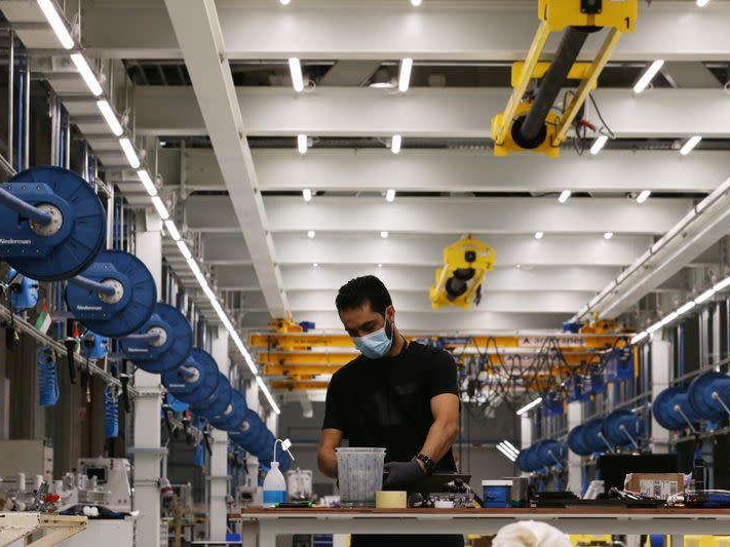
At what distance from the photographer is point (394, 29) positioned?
33.5ft

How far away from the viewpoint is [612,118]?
12.3 meters

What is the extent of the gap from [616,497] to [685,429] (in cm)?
1438

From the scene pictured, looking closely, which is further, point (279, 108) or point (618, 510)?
point (279, 108)

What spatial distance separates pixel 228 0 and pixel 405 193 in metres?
6.72

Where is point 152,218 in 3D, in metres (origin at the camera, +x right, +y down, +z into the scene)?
(-2.39, -0.62, 14.47)

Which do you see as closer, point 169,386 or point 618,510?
point 618,510

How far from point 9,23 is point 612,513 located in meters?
6.15

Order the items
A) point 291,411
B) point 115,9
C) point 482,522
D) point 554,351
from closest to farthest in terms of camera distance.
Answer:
point 482,522, point 115,9, point 554,351, point 291,411

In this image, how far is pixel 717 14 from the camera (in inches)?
404

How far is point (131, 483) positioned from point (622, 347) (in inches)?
376

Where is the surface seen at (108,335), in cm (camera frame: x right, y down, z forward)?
(-200, 48, 1005)

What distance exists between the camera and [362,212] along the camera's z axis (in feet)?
53.7

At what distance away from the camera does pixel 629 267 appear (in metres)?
17.7

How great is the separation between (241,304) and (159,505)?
8.20 metres

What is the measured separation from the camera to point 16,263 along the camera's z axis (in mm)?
7692

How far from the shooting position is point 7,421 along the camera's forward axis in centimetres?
1794

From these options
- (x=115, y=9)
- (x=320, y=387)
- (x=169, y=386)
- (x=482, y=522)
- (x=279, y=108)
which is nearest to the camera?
(x=482, y=522)

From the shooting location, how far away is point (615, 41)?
9.03 metres

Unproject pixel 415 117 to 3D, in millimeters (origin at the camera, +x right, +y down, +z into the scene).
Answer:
(481, -1491, 12260)

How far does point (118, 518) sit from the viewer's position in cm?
1079

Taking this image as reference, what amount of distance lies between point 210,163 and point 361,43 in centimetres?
484
